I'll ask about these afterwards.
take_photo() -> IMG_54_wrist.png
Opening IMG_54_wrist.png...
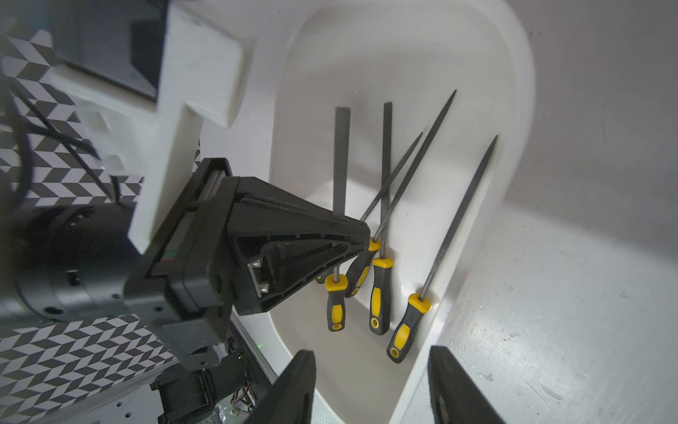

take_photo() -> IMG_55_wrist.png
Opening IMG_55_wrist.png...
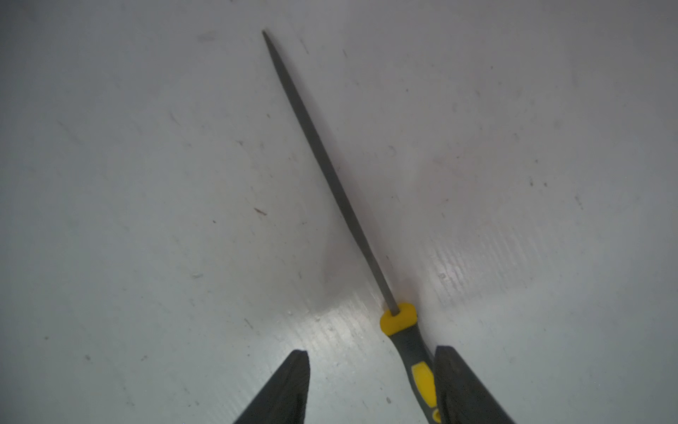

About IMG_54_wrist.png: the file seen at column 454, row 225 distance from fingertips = 11.0 cm
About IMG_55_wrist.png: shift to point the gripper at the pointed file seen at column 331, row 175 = left: 0.7 cm, up: 5.8 cm
